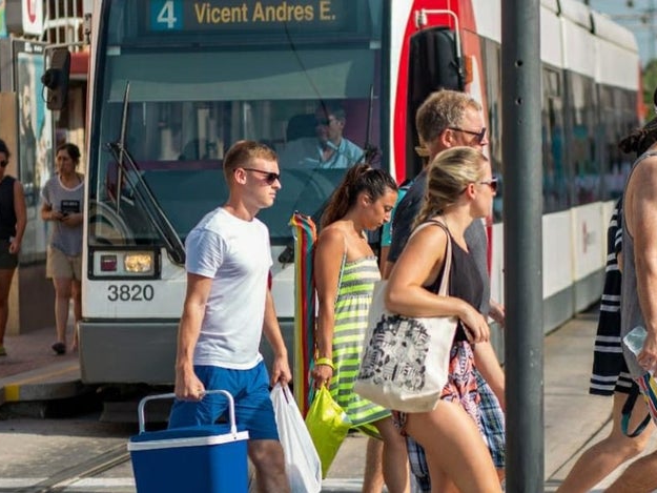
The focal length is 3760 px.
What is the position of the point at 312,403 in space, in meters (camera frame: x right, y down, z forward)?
(-0.07, 0.66, 15.78)

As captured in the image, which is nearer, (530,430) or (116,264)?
(530,430)

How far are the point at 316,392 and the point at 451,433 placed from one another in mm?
3305

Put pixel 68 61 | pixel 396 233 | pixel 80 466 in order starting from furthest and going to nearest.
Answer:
pixel 68 61 → pixel 80 466 → pixel 396 233

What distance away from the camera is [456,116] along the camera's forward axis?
1480cm

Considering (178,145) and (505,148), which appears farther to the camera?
(178,145)

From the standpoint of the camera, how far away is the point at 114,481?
63.8 ft

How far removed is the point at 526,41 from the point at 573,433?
10831mm

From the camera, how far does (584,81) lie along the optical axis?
3916 cm

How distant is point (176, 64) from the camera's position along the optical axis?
22.8 m

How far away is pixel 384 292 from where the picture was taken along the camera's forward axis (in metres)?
12.4

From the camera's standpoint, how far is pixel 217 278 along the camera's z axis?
47.3 ft

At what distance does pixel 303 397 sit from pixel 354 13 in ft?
19.3

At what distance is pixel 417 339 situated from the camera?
483 inches

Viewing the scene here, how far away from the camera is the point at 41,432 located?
2392 cm

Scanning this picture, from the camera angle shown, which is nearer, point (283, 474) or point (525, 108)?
point (525, 108)

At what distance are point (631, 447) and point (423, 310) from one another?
2511 millimetres

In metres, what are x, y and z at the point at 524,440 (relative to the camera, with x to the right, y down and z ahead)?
(0.63, 0.62, 12.03)

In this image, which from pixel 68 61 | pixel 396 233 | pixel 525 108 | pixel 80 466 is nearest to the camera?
pixel 525 108

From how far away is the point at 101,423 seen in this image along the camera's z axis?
2476cm

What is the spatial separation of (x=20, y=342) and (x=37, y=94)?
15.0 ft

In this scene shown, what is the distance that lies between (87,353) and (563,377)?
708 centimetres

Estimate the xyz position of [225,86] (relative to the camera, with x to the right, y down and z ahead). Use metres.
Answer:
(-0.62, -0.97, 22.70)
